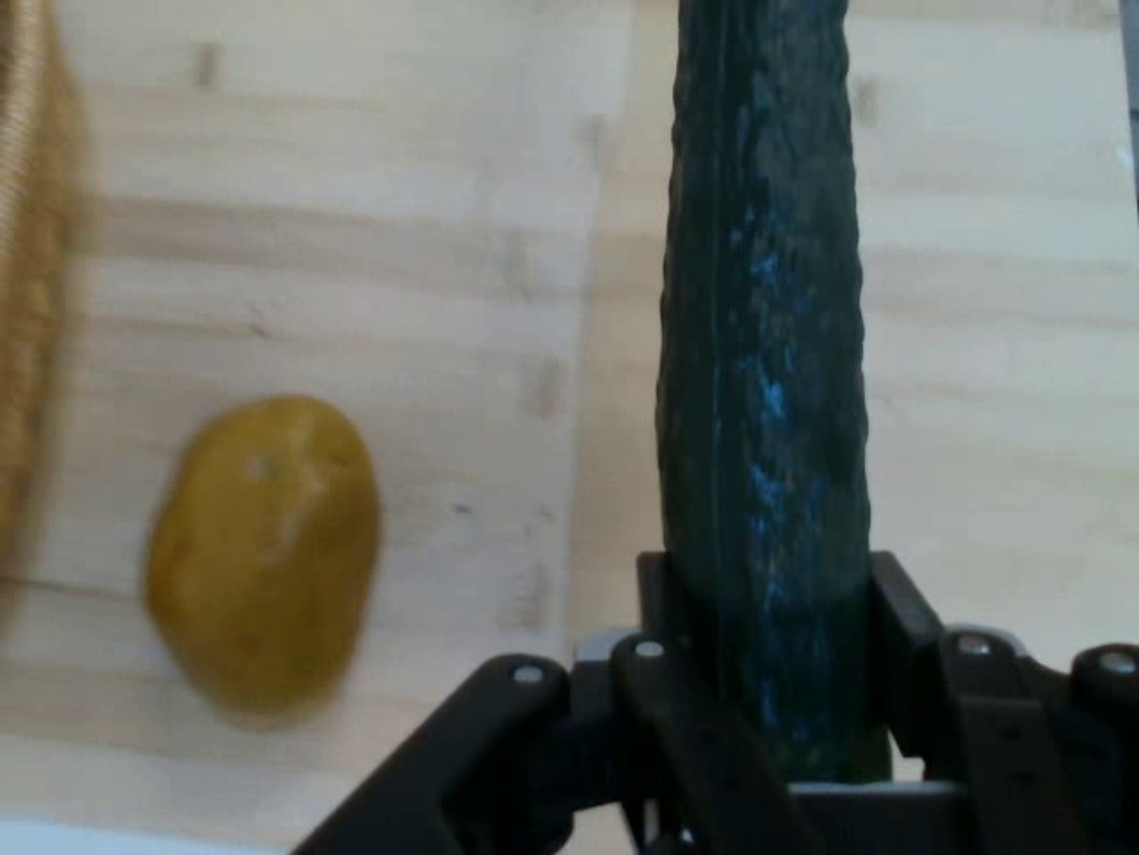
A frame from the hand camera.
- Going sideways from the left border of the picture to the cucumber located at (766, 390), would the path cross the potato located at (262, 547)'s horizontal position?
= yes
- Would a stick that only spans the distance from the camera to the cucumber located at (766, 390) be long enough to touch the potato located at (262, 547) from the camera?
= no
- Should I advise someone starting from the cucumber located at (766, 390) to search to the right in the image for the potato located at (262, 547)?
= no
